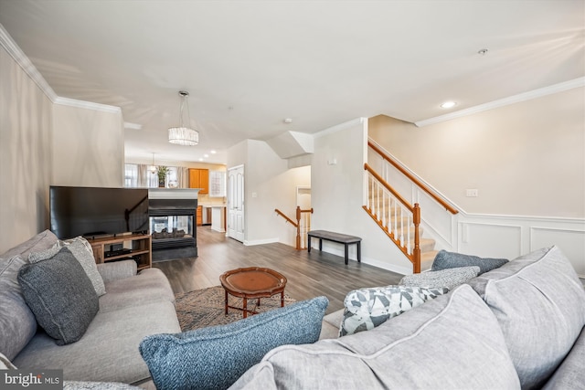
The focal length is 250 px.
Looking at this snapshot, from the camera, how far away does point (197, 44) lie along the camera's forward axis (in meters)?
2.17

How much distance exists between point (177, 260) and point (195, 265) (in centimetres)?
54

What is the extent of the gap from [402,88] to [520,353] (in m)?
3.03

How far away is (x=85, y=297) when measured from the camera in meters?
1.37

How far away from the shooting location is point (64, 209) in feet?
9.66

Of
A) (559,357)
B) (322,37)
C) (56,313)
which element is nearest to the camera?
(559,357)

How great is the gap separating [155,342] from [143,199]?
3.77 m

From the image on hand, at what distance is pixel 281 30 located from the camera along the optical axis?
1995 millimetres

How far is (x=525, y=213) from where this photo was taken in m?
3.30

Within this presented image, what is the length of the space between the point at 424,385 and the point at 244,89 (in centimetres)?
326

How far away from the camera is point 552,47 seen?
88.7 inches

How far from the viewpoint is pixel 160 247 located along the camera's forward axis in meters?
4.39

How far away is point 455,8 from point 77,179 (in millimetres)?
4705

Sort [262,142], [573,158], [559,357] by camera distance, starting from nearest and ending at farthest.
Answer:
[559,357] < [573,158] < [262,142]

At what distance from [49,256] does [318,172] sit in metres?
4.42

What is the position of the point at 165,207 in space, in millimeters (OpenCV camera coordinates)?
(-2374, 240, 4598)

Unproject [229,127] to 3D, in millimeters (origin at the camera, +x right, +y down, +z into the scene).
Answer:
(-1224, -1322, 4793)

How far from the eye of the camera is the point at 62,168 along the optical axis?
3.37m

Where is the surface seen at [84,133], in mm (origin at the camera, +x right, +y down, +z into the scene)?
(-2997, -883, 3533)

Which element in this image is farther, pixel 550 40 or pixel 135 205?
pixel 135 205

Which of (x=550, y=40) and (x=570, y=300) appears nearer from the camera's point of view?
(x=570, y=300)

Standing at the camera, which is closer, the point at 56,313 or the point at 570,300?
the point at 570,300

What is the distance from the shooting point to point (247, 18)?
73.4 inches
